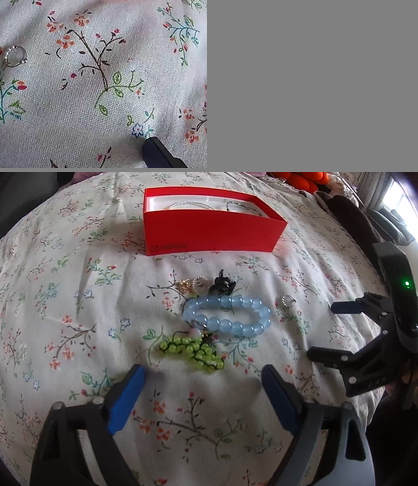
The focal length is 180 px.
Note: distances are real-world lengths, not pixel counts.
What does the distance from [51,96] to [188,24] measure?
0.130 metres

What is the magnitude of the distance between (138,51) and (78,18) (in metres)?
0.049

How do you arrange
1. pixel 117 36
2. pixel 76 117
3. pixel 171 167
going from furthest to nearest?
pixel 117 36 > pixel 76 117 > pixel 171 167

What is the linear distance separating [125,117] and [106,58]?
4.0cm

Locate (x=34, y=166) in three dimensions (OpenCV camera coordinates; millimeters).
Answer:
(-37, 46, 90)

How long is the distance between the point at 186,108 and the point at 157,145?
0.149ft

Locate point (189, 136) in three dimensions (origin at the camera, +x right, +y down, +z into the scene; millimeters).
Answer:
(63, 36, 117)

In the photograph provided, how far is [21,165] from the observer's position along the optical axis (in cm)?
8.8

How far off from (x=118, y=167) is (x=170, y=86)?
0.215 feet

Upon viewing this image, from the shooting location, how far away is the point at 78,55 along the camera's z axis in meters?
0.120

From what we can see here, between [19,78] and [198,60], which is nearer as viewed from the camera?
[19,78]

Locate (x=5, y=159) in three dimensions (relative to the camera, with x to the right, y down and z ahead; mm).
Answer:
(-54, 44, 88)

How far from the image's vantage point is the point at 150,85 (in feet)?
0.404

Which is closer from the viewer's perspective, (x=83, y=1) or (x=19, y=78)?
(x=19, y=78)

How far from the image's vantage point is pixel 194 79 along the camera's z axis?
13.5 cm

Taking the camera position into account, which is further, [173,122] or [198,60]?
[198,60]

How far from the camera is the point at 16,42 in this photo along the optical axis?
0.116m

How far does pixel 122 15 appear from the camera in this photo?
0.441 feet

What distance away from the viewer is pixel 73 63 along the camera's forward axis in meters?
0.117

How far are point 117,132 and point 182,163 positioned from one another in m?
0.043

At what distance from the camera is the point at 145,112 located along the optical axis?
4.57 inches

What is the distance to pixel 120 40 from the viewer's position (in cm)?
12.8

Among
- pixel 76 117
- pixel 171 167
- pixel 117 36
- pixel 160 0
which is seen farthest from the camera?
pixel 160 0
